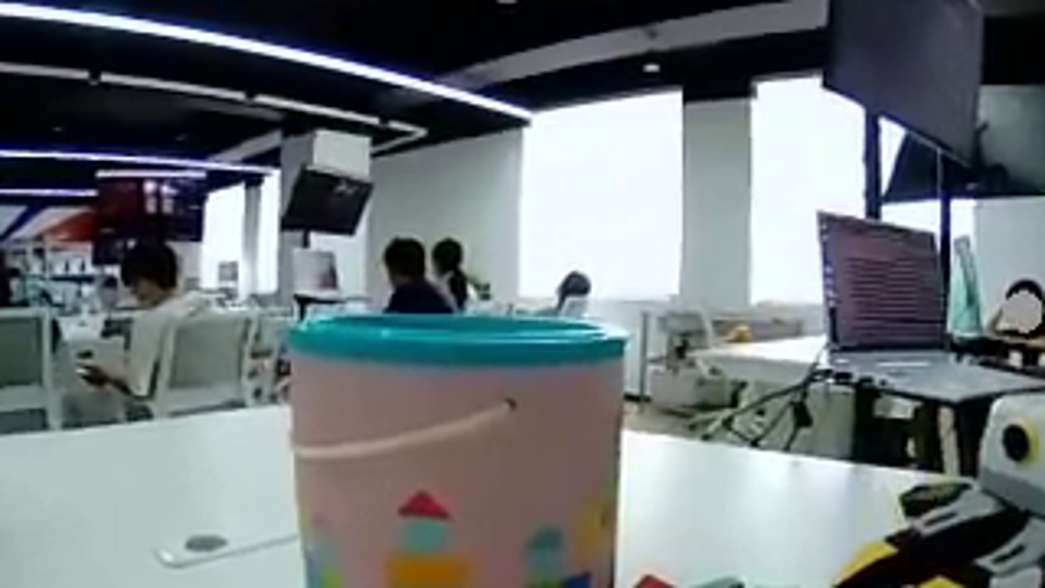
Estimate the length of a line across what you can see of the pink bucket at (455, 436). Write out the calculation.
Real size: about 17.3 cm
Edge pixels: (298, 512), (615, 512)
Size in pixels = 615 - 298 = 317 px
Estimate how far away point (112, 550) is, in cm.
49.1
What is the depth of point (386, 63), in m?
4.904
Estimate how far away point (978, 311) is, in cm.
146.1
